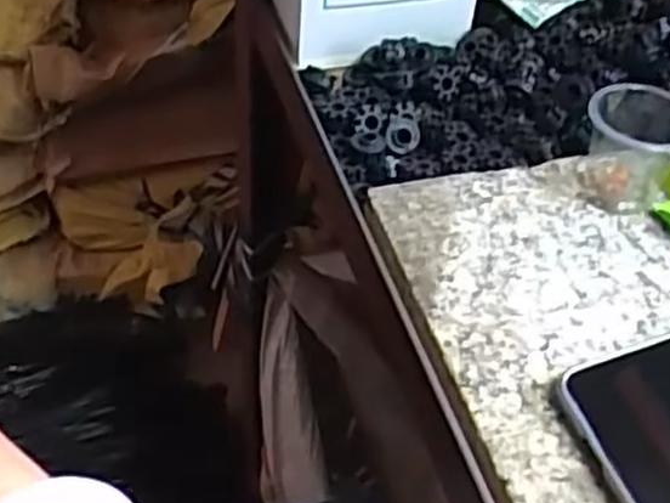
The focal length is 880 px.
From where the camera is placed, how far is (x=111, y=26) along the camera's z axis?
108.6cm

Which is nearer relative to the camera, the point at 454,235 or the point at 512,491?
the point at 512,491

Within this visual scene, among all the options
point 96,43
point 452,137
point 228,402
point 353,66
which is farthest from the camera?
point 228,402

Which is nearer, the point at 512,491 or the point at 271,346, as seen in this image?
the point at 512,491

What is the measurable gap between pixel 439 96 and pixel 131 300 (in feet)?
3.009

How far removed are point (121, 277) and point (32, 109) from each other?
0.313 meters

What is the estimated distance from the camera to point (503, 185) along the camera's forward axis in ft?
1.436

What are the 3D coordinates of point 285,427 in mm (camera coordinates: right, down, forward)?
(-48, 171, 861)

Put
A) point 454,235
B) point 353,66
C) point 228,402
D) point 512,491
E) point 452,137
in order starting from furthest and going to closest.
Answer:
point 228,402
point 353,66
point 452,137
point 454,235
point 512,491

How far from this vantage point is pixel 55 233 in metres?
1.317

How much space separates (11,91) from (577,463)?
0.895 meters

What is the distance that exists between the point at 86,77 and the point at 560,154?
0.668 m

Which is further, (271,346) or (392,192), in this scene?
(271,346)

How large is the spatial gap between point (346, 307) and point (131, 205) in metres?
0.555

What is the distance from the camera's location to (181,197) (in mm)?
1279

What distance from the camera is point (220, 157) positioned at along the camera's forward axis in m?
1.290

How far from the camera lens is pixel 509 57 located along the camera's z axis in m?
0.503

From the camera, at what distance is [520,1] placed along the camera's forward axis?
21.38 inches

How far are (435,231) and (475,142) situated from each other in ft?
0.254

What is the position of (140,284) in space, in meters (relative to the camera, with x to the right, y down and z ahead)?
(-0.284, 0.049, 1.284)

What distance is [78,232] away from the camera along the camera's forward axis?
1294 millimetres

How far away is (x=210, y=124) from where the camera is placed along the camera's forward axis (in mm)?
1211

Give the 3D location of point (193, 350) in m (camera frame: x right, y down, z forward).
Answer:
(-0.186, 0.130, 1.162)
